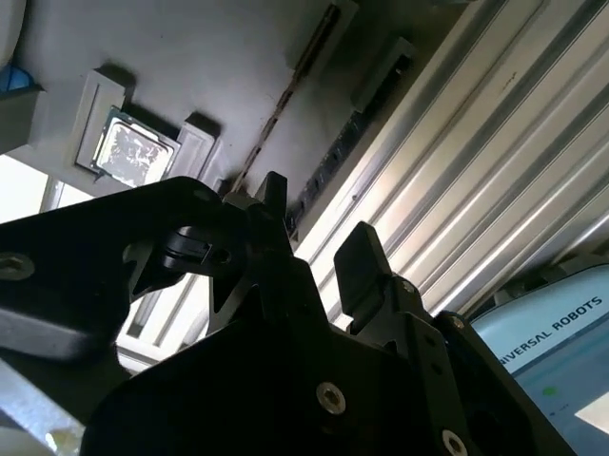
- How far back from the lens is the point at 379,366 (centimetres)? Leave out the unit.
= 7.7
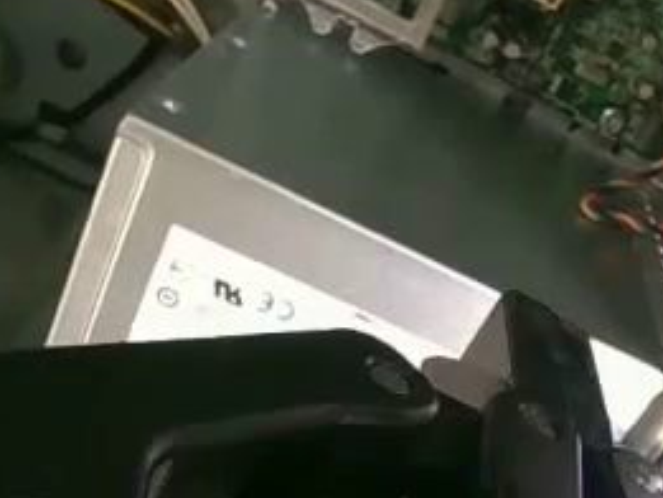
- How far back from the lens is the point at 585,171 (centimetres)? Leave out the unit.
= 33.1
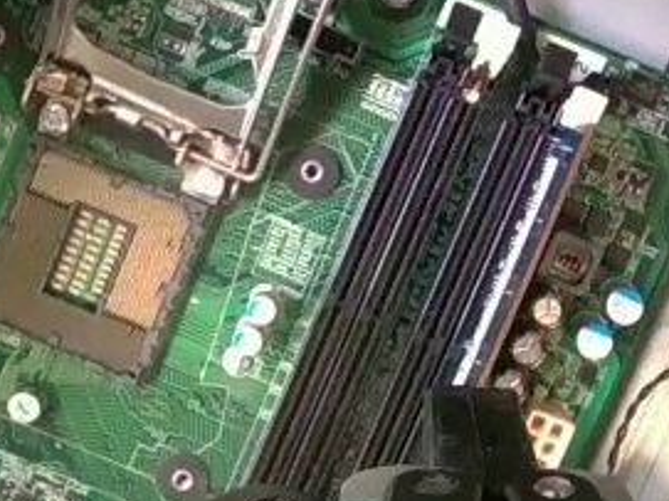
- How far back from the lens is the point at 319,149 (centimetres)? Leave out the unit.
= 21.2
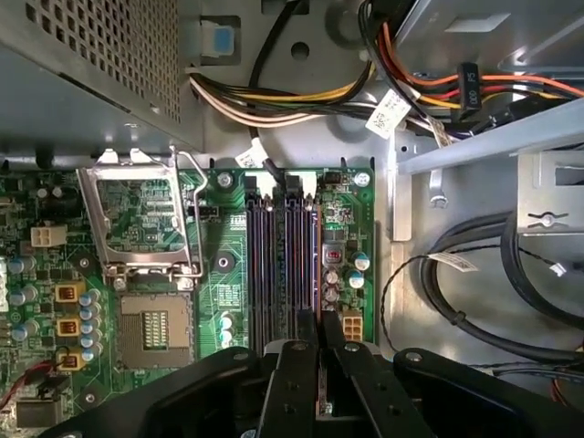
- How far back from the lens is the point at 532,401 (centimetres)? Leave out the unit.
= 8.3
